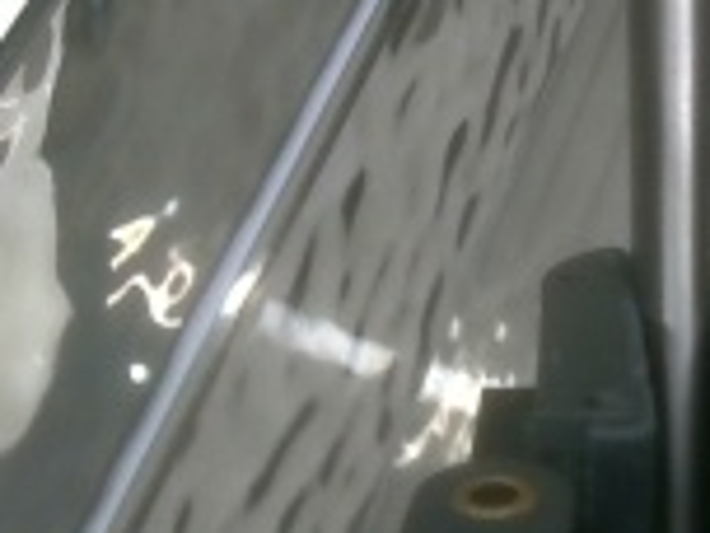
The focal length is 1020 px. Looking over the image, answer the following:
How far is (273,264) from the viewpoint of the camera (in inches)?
5.00

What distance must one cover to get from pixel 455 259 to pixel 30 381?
0.072 meters

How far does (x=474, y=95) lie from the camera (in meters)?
0.171

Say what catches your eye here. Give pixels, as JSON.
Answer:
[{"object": "thin metal rod", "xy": [670, 30]}]

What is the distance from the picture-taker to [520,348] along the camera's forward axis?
191mm

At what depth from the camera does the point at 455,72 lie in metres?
0.160

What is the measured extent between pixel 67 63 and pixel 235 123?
47 millimetres

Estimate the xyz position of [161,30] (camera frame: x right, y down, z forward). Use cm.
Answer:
(-3.0, -3.8, 17.3)

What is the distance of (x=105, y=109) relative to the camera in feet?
0.549

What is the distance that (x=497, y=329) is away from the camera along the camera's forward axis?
0.635 feet

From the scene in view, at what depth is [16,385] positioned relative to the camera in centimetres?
17.0

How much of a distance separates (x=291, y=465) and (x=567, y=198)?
0.277 feet

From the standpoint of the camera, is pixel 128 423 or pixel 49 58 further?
pixel 128 423

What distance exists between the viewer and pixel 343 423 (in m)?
0.159

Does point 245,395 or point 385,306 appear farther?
point 385,306

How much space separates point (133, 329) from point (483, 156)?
2.72 inches

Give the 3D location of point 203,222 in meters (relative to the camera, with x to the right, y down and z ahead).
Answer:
(-0.027, -0.008, 0.201)

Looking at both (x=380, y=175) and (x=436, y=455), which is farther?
(x=436, y=455)
